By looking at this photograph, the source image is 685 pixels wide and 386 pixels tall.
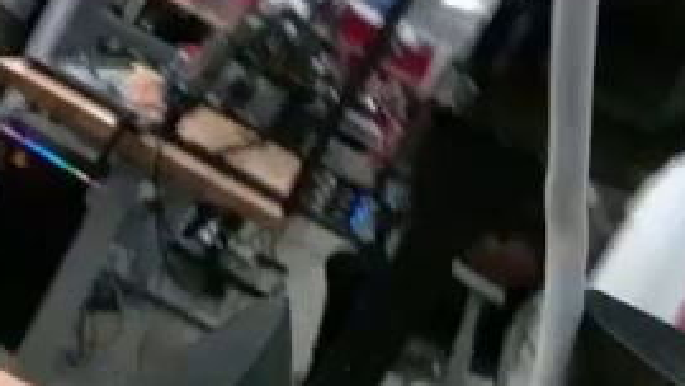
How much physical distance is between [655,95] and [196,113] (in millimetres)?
2453

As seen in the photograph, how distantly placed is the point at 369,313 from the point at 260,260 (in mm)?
3004

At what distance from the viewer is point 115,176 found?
2.290m

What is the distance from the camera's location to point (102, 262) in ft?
7.640

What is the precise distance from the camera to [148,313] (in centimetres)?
309.5

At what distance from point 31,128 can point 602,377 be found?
2.598 m

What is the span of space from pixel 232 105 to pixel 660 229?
10.012ft

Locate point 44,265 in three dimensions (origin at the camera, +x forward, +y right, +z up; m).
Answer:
(2.407, -0.868, -0.210)

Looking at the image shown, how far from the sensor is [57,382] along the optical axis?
239.9cm

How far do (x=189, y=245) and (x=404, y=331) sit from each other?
2.886 m

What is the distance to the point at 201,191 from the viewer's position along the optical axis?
2088mm

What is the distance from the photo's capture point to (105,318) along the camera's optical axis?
9.516 feet

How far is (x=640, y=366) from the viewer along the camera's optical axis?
0.269ft

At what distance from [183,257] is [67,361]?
36.70 inches

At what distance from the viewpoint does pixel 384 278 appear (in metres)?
0.544

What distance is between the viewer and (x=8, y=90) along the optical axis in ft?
7.151

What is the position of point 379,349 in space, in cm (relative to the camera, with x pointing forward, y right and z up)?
(55.0, 2.5, -10.4)

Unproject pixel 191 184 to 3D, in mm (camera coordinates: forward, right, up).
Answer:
(2100, -383, 23)
